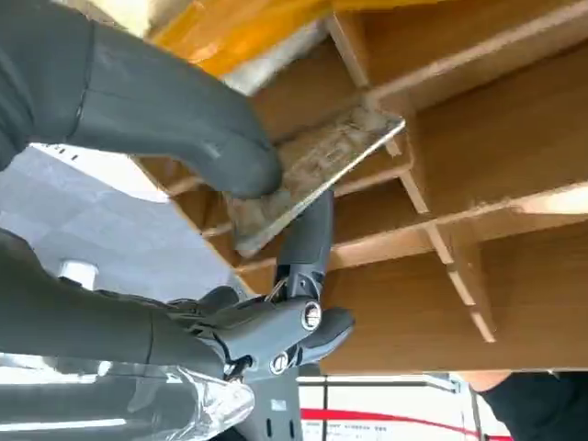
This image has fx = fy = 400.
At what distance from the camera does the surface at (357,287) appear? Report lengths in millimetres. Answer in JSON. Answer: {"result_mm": 237}
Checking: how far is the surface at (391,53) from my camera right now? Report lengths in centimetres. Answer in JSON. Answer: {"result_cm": 12.7}
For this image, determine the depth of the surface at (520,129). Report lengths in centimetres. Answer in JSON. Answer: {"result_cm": 13.9}
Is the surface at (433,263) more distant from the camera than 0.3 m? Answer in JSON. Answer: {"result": false}
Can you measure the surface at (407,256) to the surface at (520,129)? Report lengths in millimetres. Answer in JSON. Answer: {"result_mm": 102}
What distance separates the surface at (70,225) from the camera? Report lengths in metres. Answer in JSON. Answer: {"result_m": 2.237}
